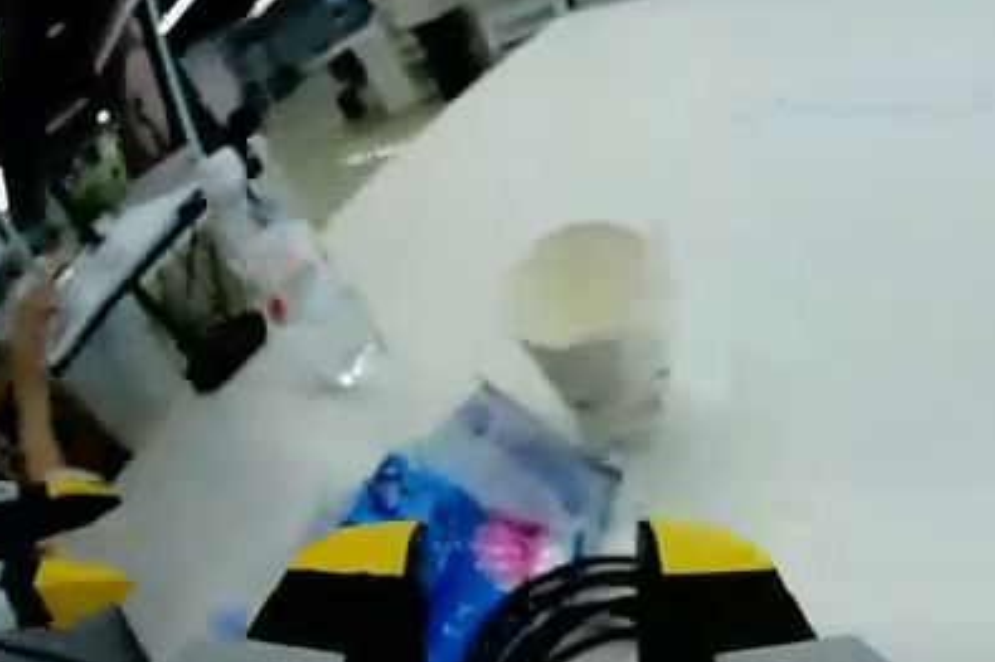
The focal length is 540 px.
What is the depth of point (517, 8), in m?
2.72
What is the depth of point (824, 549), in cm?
15.3
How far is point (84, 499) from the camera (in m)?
0.21
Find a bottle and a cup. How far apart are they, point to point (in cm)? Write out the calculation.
Bottle: at (273, 250), depth ≈ 29.2 cm
Cup: at (585, 288), depth ≈ 20.2 cm
Gap in the image plane ≈ 17.0 cm
Depth gap = 29.2 - 20.2 = 9.0 cm
Distance = sqrt(gap in the image plane^2 + depth gap^2) = sqrt(17.0^2 + 9.0^2) = 19.2 cm
